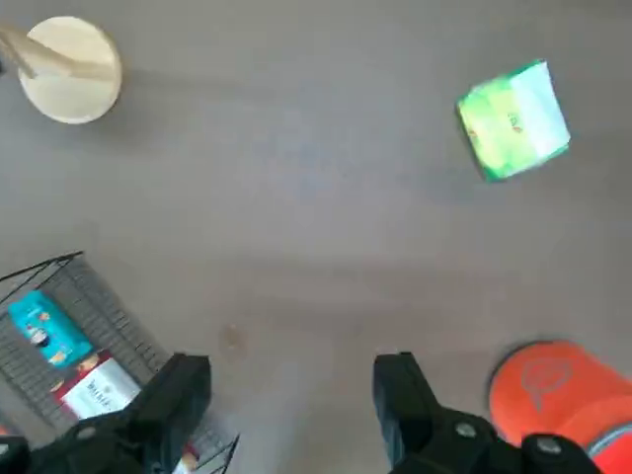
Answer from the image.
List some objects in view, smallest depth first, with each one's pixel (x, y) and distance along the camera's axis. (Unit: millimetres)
1. orange container: [558, 387], 485 mm
2. green tissue packet: [513, 123], 496 mm
3. blue snack packet: [44, 325], 568 mm
4. red and white packet: [100, 385], 571 mm
5. black wire basket: [72, 283], 606 mm

